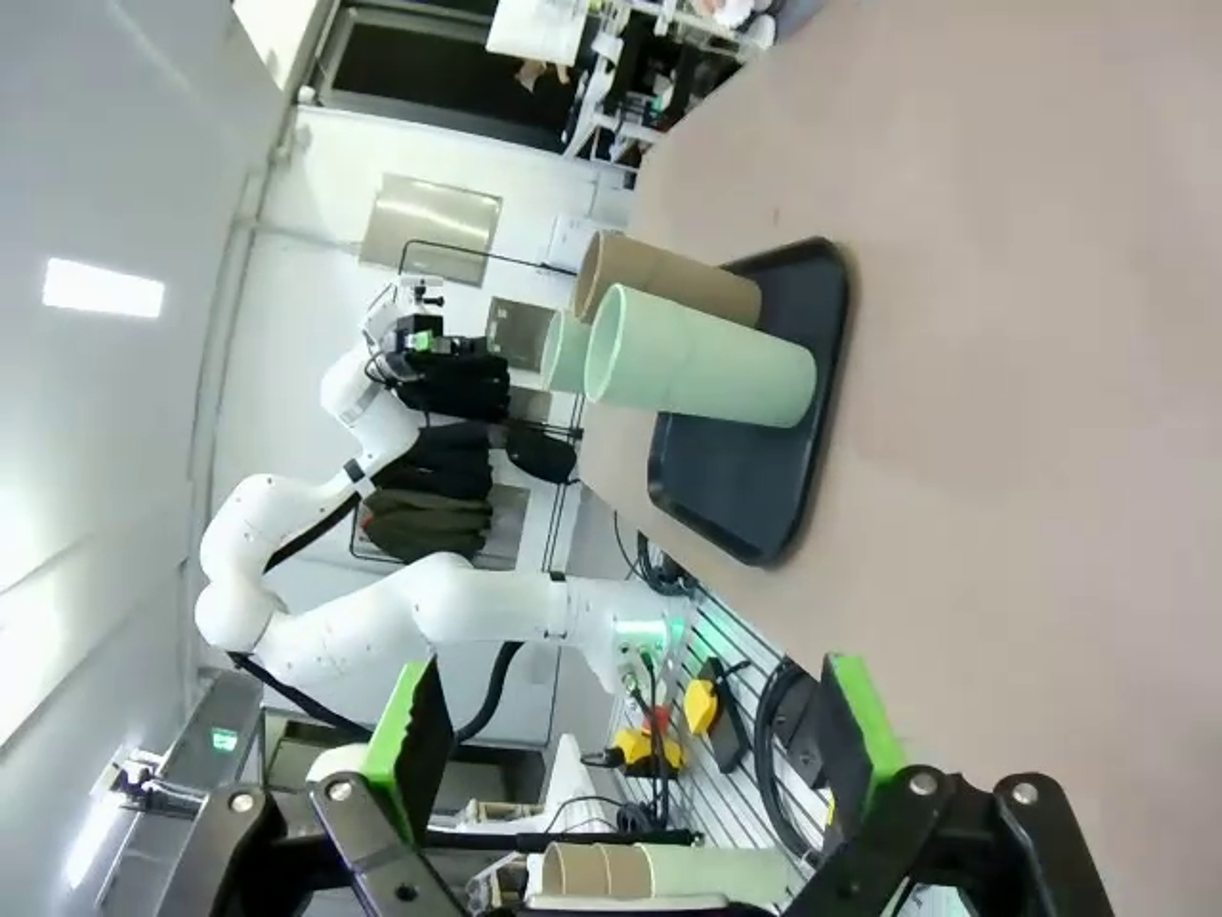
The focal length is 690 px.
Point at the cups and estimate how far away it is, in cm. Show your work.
Position in the image: (695, 375)
Edge pixels: (692, 416), (710, 316)
Apparent span = √((710 − 692)² + (416 − 316)²) = 102 px
True span ≈ 7.3 cm
Depth = focal length × true span ÷ apparent span = 690 × 7.3 ÷ 102 = 49.4 cm
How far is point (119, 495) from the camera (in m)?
2.72
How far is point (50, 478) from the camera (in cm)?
205.4
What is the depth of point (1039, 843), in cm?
8.1
